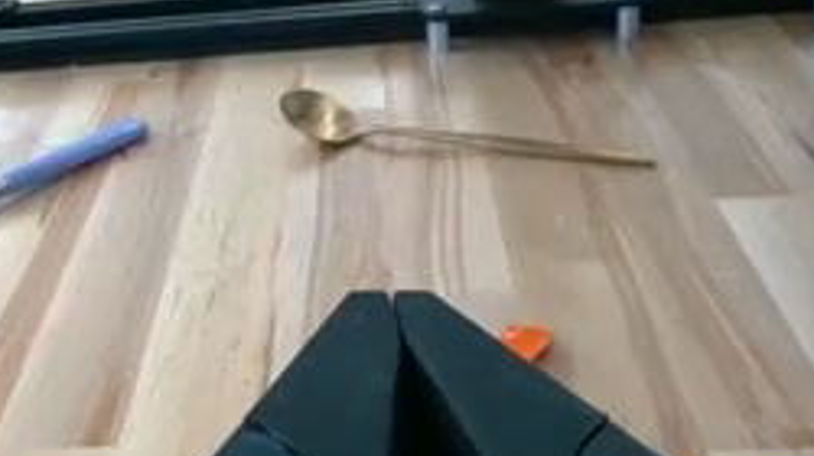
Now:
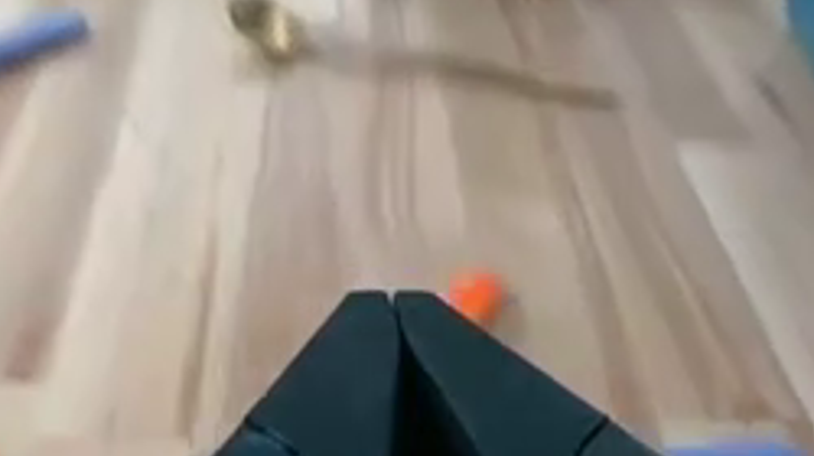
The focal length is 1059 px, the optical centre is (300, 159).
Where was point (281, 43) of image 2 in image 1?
[331, 133]
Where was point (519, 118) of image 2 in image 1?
[562, 186]
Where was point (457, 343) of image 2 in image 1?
on the gripper
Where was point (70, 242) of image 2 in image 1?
[138, 321]
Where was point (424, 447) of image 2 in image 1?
on the gripper
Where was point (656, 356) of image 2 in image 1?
[704, 394]
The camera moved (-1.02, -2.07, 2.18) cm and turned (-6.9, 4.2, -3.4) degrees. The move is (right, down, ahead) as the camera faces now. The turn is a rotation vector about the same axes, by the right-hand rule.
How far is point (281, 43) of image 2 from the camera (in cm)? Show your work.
In image 1: (331, 133)
Lens distortion: small
With the camera's turn undone = (331, 133) rotated by (6.9, -4.2, 3.4) degrees = (259, 4)
Shift in y = 4 - 43 = -39 px
Pixels from centre = 4 - 159 = -155 px
Depth = (focal length × move down - pixels from centre × move ahead) / shift = (1059 × (-2.07) - (-155) × 2.18) / (-39) = (-2192.13 - (-337.9)) / (-39) = -1854.23 / (-39) = 47.5 cm
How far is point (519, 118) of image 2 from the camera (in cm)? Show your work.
In image 1: (562, 186)
Lens distortion: small
With the camera's turn undone = (562, 186) rotated by (6.9, -4.2, 3.4) degrees = (483, 72)
Shift in y = 72 - 118 = -46 px
Pixels from centre = 72 - 159 = -87 px
Depth = (focal length × move down - pixels from centre × move ahead) / shift = (1059 × (-2.07) - (-87) × 2.18) / (-46) = (-2192.13 - (-189.66)) / (-46) = -2002.47 / (-46) = 43.5 cm
